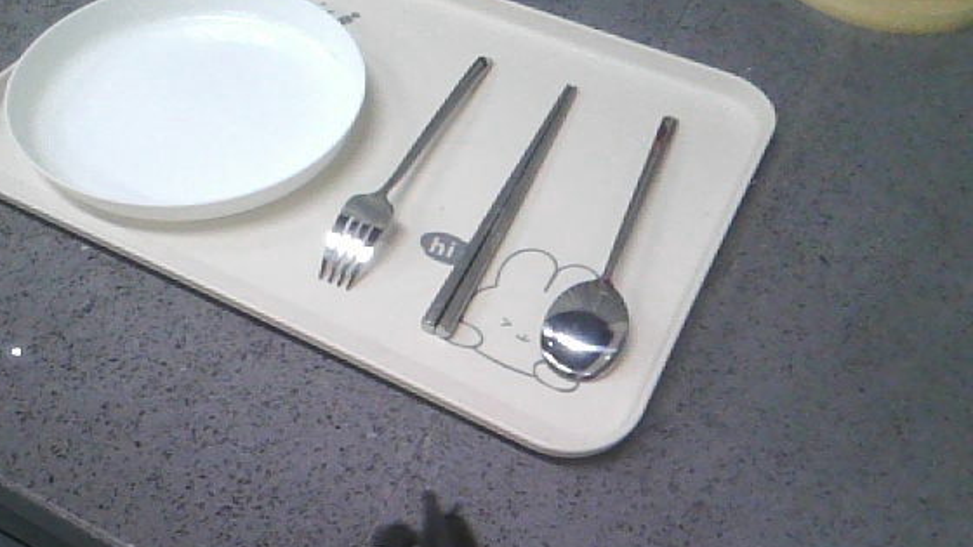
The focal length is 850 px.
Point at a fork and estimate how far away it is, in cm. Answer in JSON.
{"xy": [357, 231], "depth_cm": 40.3}
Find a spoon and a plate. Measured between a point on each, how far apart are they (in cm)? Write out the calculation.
Spoon: at (584, 329), depth ≈ 37.7 cm
Plate: at (179, 101), depth ≈ 46.4 cm
Offset in the image plane ≈ 23.7 cm
Depth offset = 46.4 - 37.7 = 8.7 cm
Distance = √(offset in the image plane² + depth offset²) = √(23.7² + 8.7²) = 25.2 cm
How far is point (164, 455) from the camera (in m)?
0.35
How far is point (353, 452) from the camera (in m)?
0.35
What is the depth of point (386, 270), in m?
0.41
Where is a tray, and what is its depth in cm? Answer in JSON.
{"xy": [419, 25], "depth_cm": 51.2}
